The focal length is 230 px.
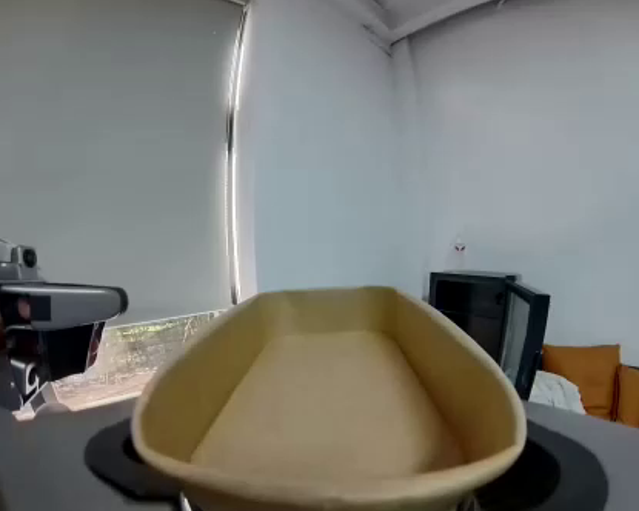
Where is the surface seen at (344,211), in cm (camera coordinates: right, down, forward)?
(12.0, -21.8, 114.3)

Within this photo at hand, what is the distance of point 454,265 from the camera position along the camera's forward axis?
1268mm

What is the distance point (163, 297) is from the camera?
81.2 cm

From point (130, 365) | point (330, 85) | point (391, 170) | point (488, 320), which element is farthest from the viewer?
point (391, 170)

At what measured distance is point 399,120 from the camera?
147.3 cm

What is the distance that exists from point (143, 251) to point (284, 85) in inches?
35.19

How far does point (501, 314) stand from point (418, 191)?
917 mm

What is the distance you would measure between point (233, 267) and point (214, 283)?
0.109 meters

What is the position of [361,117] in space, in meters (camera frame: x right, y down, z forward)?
(0.226, -0.792, 1.243)

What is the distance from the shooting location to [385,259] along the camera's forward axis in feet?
4.458

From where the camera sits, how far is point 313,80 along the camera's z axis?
3.388 ft

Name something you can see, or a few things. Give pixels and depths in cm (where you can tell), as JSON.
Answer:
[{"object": "container", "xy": [334, 407]}, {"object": "mini fridge", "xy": [478, 307], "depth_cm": 89.4}]

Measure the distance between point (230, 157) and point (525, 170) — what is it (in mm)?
1461

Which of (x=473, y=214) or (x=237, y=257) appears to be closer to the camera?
(x=237, y=257)

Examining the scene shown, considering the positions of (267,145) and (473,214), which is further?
(473,214)

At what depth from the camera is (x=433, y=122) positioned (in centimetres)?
134.6

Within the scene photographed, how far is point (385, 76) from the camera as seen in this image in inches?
56.44

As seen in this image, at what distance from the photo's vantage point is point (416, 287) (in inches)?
55.10
